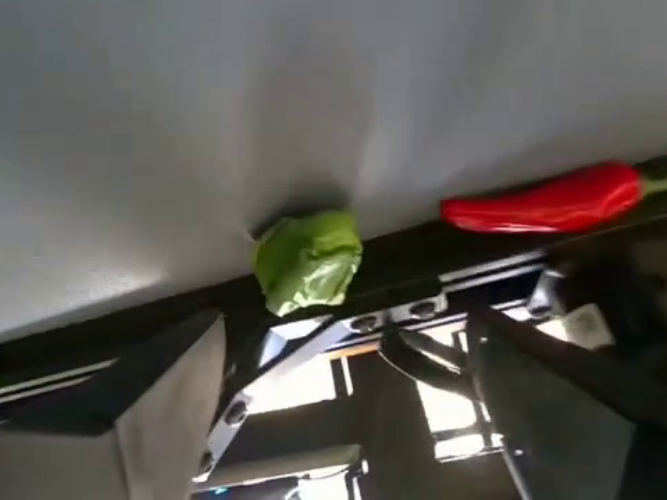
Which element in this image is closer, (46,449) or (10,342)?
(46,449)

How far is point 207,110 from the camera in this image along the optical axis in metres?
0.090

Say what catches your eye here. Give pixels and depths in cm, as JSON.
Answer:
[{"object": "red chili", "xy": [548, 202], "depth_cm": 13.5}]

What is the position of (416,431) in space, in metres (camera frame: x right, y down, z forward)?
(0.084, 0.186, 0.464)

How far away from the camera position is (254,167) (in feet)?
0.358

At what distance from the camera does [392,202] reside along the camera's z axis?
0.445ft

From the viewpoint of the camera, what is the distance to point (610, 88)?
10.5cm

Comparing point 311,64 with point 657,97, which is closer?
point 311,64

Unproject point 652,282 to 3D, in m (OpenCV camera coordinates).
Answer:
(0.094, 0.010, 0.137)

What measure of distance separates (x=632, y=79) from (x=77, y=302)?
181mm

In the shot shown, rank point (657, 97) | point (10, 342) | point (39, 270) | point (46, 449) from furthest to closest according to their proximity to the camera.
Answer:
point (10, 342), point (39, 270), point (657, 97), point (46, 449)

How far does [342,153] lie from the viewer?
4.33 inches

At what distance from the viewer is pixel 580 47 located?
93 millimetres

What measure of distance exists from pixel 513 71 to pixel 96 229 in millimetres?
111

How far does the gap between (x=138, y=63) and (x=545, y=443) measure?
0.102m

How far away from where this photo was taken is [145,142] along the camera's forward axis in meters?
0.095

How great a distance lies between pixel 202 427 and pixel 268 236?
61 millimetres

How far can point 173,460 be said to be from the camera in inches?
2.92
